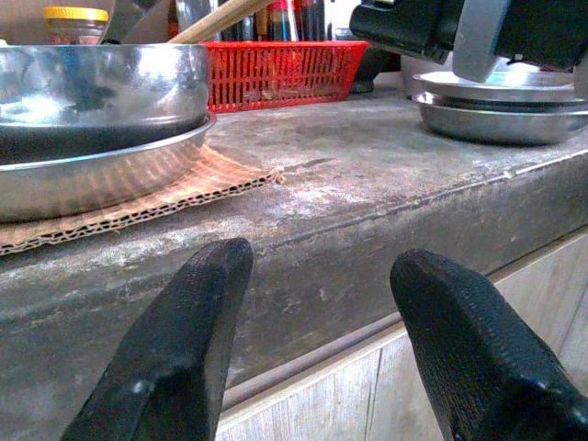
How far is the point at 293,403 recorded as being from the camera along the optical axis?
0.684ft

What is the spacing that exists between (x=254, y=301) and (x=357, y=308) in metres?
0.07

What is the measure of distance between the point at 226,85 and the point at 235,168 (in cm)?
28.7

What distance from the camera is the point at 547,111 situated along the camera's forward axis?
0.924 feet

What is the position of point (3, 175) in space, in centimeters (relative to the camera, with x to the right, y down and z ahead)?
(-10.6, -1.6, 13.3)

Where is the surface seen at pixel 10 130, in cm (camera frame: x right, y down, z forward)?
(-11.2, -3.5, 14.5)

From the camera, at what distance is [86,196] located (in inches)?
6.19

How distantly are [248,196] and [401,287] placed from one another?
0.13 m

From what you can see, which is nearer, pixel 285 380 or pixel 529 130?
pixel 285 380

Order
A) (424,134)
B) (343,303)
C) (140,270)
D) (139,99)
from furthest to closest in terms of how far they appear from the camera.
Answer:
1. (424,134)
2. (343,303)
3. (139,99)
4. (140,270)

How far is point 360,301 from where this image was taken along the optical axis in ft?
0.68

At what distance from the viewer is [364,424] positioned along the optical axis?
0.854 feet

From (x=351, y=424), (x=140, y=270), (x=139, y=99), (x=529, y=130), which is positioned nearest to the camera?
(x=140, y=270)

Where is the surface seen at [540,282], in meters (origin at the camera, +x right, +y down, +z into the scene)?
(0.220, 0.056, 0.338)

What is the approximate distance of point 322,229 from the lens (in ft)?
0.57

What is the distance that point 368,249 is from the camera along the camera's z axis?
19.5 cm

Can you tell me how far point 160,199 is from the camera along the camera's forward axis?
171mm

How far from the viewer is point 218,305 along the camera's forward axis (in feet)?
0.23

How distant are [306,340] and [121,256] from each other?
101 mm

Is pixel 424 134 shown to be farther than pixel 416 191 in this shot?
Yes

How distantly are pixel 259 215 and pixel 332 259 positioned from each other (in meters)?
0.04

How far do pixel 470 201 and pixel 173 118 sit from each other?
17.8 centimetres

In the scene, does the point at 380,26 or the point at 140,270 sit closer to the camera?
the point at 140,270
